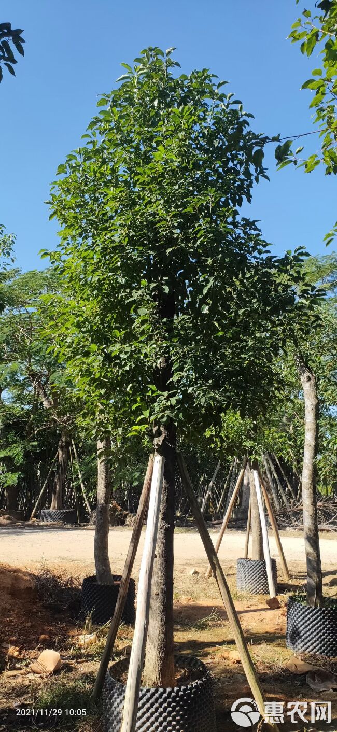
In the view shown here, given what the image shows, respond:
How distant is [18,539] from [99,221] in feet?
34.1

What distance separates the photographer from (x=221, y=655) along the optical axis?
4.96m

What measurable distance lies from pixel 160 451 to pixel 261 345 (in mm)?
1034

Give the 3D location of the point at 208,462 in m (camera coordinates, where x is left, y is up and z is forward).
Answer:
(-1.41, -3.41, 18.14)

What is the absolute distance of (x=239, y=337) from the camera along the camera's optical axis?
3.65m

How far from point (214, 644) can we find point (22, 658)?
1972 millimetres

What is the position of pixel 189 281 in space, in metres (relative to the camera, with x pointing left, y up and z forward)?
(-0.16, 0.63, 3.79)

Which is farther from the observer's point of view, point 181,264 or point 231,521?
point 231,521

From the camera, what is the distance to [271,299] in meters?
3.61

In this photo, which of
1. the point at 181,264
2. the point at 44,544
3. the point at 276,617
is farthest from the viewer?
the point at 44,544

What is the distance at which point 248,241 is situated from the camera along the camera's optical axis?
3.66 meters

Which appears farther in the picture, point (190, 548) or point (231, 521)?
point (231, 521)

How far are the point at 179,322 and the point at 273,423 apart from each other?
201 inches

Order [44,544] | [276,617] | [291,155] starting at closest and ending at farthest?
1. [291,155]
2. [276,617]
3. [44,544]

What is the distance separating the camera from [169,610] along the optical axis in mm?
3609

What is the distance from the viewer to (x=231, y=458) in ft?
13.6

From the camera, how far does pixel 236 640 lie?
3570 millimetres

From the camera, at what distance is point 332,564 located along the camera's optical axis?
10.2 metres

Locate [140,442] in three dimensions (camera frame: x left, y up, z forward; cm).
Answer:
(22, -61, 411)

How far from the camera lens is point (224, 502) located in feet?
60.7

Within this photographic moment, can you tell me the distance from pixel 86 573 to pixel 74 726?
4.68m

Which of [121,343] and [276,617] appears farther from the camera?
[276,617]

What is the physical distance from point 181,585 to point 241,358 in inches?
236
